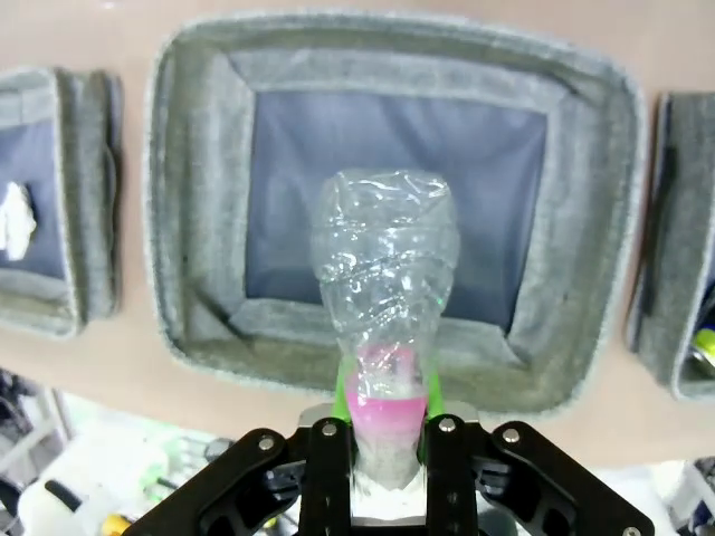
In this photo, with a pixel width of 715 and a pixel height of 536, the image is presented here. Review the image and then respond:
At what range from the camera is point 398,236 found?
116mm

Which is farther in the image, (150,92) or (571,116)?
(571,116)

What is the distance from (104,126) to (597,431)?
0.509m

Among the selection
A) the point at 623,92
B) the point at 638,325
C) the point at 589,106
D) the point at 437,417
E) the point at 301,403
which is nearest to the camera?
the point at 437,417

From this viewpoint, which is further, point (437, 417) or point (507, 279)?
point (507, 279)

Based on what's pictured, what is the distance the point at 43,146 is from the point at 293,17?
28.7 cm

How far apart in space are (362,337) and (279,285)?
201 millimetres

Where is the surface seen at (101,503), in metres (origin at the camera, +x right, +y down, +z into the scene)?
(-0.355, 0.313, 0.430)

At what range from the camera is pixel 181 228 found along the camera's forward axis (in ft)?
0.861

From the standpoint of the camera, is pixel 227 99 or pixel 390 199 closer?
pixel 390 199

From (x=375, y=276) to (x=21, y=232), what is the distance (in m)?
0.377

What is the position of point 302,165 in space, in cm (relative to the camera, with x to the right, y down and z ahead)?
(-3.8, -7.9, 28.0)

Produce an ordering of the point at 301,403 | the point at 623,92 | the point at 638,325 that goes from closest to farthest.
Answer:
the point at 623,92
the point at 638,325
the point at 301,403

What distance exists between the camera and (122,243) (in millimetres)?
318

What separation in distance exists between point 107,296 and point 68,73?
0.612 feet

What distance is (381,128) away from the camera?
26.7 cm

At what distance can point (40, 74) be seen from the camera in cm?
20.4

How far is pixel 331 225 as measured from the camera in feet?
0.399

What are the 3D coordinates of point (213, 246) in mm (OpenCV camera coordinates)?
(-106, -24, 293)

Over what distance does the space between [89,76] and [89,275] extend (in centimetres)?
15.9

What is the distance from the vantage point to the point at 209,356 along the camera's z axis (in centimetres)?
26.5

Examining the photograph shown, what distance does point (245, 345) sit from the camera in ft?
0.979

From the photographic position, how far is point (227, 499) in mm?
86
